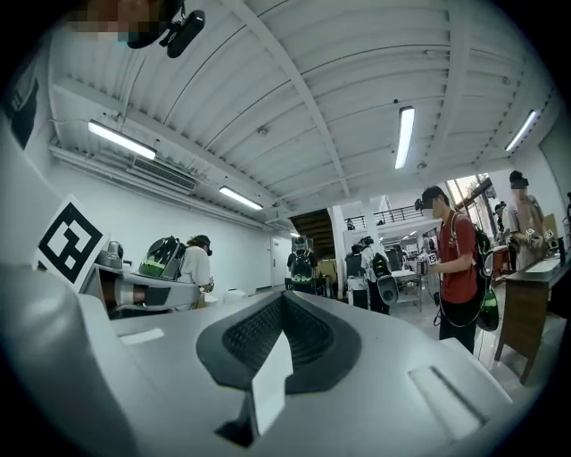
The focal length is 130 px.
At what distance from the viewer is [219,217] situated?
389.3 cm

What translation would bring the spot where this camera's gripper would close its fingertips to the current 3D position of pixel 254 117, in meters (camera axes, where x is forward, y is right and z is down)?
(1.403, -0.379, -1.522)

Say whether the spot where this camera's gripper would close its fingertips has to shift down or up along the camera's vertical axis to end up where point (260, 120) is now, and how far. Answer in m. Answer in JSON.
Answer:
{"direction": "up", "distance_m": 1.511}

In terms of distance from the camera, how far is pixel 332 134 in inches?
69.97

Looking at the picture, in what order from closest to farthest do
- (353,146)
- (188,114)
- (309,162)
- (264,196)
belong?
(188,114), (353,146), (309,162), (264,196)

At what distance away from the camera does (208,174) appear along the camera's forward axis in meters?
2.535

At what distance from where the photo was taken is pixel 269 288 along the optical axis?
5285 mm

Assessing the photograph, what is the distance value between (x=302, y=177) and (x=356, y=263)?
245.5 centimetres

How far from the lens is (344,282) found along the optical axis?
3.199m

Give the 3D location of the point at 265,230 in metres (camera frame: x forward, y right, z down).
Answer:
(5.695, -0.765, 0.196)

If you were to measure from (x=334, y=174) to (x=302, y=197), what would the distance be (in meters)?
1.209

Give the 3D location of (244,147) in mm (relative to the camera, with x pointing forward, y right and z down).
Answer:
(2007, -637, -1301)

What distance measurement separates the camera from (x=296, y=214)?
13.720 feet

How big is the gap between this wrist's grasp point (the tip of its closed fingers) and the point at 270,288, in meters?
5.816

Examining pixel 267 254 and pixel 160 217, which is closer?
pixel 160 217

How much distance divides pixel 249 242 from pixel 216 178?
2692mm

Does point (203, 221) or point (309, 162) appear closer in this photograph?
point (309, 162)

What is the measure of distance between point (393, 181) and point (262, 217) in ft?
13.859

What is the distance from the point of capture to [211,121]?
1467 millimetres

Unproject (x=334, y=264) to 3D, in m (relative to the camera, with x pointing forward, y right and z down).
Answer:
(3.225, 1.287, 0.977)

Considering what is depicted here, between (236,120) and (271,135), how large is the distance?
1.824 ft

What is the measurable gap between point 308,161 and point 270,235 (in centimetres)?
404.4

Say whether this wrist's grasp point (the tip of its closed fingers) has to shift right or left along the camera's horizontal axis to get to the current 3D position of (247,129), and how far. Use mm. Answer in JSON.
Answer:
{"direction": "left", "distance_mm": 515}

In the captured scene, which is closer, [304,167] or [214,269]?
[304,167]

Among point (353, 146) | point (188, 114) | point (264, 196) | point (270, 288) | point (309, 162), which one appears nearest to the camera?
point (188, 114)

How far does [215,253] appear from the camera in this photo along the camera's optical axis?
11.877 feet

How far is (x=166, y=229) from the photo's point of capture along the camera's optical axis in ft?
8.483
